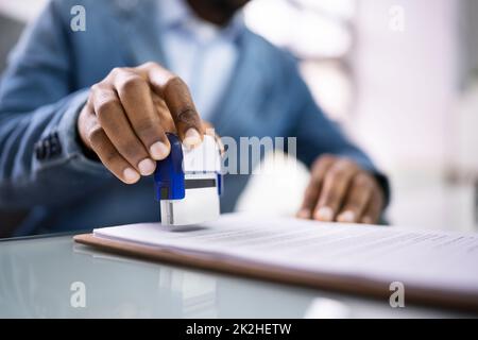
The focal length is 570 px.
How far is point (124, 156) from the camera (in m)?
0.543
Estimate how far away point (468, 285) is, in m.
0.394
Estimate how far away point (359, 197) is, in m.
0.791
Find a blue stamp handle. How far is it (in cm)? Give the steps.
Location: (170, 173)
Endpoints: (168, 199), (174, 135)
Size in the image = sqrt((174 - 168)^2 + (199 - 135)^2) = 64 px
Physical size ≈ 6.0 cm
Distance = focal length * physical size / size in the image = 570 * 6.0 / 64 = 53.4 cm
